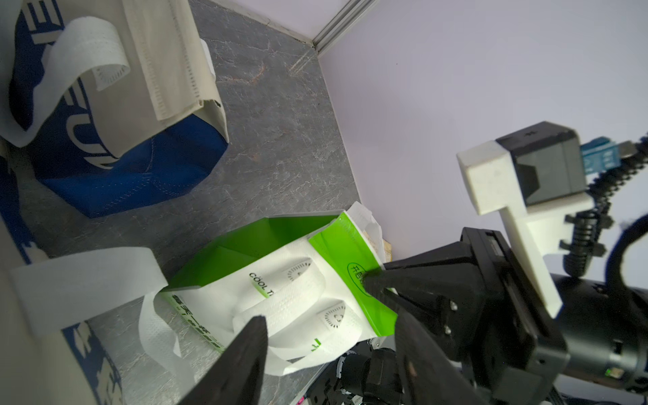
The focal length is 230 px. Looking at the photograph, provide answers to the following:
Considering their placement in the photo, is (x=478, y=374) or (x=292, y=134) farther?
(x=292, y=134)

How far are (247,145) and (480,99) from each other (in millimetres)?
510

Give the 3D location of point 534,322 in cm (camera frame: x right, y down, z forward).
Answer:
(9.5, 5.3, 10.4)

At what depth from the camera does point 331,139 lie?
633 mm

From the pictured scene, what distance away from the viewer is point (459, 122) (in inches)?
21.21

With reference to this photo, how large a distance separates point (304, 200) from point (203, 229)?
0.702 ft

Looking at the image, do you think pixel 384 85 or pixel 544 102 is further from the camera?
pixel 384 85

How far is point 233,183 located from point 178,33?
0.288 meters

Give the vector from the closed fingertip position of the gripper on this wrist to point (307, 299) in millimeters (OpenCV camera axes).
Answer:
(-14, 17, 69)

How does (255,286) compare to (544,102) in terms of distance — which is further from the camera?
(544,102)

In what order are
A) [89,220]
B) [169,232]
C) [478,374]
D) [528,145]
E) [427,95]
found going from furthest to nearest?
1. [427,95]
2. [169,232]
3. [89,220]
4. [478,374]
5. [528,145]

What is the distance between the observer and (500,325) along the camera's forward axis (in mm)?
115

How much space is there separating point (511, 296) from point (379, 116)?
598 millimetres

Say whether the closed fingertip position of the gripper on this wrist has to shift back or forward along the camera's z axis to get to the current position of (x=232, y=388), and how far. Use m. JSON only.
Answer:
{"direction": "back", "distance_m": 0.040}

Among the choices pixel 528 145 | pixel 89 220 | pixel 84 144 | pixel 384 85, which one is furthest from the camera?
pixel 384 85

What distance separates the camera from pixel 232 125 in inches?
16.55

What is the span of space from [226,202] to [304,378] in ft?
1.054

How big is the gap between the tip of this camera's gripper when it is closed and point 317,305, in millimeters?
84

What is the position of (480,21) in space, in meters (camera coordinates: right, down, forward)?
(0.325, -0.352, 0.480)

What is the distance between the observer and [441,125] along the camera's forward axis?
561 millimetres

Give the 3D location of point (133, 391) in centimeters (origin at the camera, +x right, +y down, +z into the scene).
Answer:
(-21.6, 20.0, 25.3)

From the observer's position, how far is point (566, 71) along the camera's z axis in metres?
0.423

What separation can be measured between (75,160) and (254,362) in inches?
8.12

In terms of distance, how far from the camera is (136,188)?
0.263 meters

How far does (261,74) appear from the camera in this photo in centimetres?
50.0

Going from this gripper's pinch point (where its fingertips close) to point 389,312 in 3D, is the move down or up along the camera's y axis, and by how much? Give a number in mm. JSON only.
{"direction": "down", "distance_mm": 29}

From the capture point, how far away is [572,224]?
108mm
